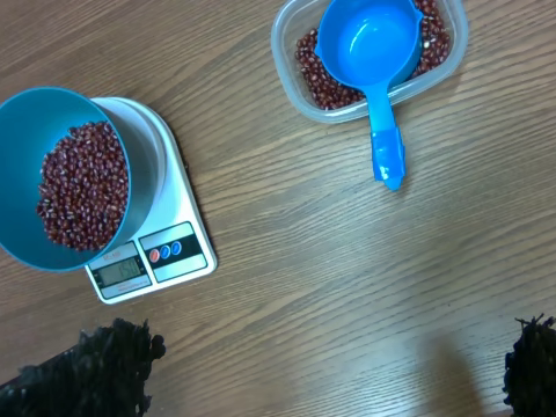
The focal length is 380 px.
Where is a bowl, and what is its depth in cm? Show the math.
Position in the image: (28, 125)
Endpoints: (12, 255), (103, 112)
Apparent size = sqrt((103 - 12)**2 + (255 - 112)**2) = 169 px
Actual size ~ 16.0 cm
Distance from the camera = focal length * actual size / apparent size = 380 * 16.0 / 169 = 36.0 cm
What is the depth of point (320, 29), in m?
0.321
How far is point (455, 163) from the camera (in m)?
0.376
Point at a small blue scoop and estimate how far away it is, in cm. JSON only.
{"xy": [367, 50], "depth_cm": 35.1}
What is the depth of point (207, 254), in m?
0.409
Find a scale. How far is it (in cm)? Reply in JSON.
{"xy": [165, 258], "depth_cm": 41.6}
